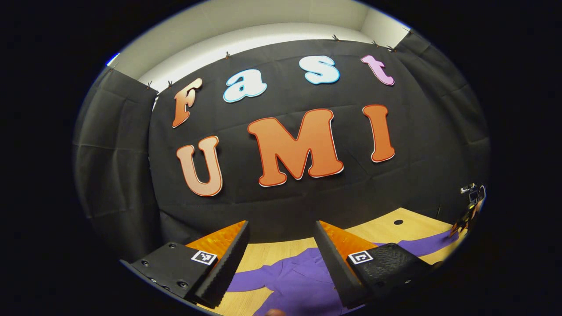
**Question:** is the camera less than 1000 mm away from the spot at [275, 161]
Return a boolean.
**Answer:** true

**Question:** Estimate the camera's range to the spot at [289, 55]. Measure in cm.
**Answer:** 59.5

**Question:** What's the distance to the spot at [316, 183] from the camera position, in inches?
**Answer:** 23.6

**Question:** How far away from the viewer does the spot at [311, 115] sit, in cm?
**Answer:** 56.0

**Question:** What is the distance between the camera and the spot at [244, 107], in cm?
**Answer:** 61.8

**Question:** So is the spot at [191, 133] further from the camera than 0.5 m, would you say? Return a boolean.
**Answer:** true

